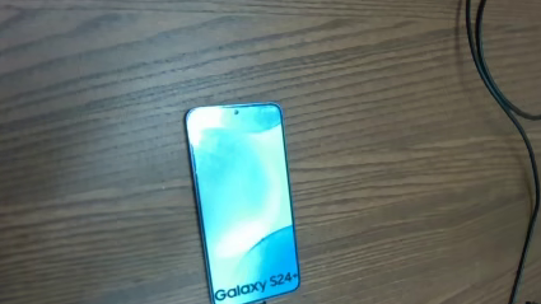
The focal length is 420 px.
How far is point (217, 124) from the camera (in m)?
0.309
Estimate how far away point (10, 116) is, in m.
0.258
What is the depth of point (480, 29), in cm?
43.4
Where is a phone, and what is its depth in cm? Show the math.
Pixel: (237, 145)
Edge pixels: (231, 105), (259, 300)
Span in the image = √((259 - 231)² + (300 - 105)²) = 197 px
True span ≈ 15.7 cm
Distance = focal length · true span / span in the image = 420 · 15.7 / 197 = 33.5 cm
